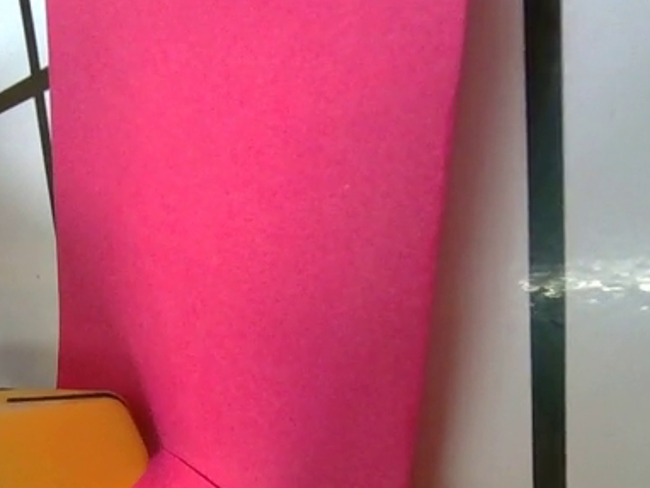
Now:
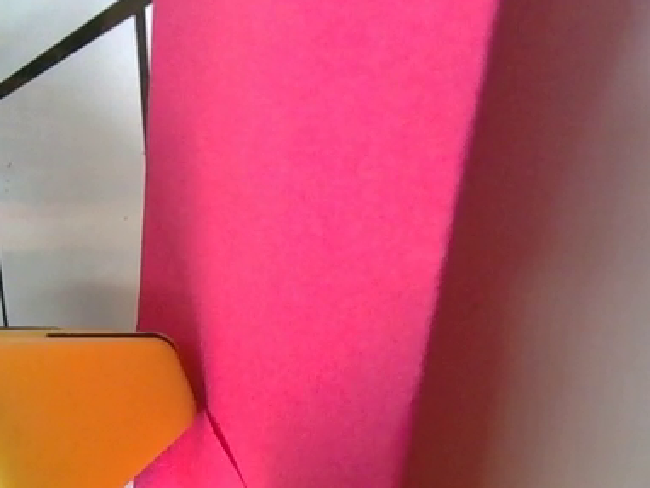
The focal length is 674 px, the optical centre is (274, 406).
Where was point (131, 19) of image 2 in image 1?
[31, 101]
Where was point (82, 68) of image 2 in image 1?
out of view
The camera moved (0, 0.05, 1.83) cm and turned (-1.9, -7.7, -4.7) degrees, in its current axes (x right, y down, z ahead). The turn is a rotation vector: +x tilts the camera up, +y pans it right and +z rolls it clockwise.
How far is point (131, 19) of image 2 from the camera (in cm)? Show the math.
Same point in image 1: (31, 101)
Lens distortion: small
Without the rotation = (31, 101) rotated by (1.9, 7.7, 4.7) degrees = (152, 70)
Parallax in y = 70 - 19 = 51 px
Pixels from centre = 70 - 406 = -336 px
Depth = (focal length * move down - pixels from centre * move ahead) / parallax = (674 * 0.05 - (-336) * 1.83) / 51 = (33.7 - (-614.88)) / 51 = 648.58 / 51 = 12.7 cm
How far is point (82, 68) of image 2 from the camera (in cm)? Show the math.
Same point in image 1: out of view, so can't triangulate
Depth ~ 14.0 cm
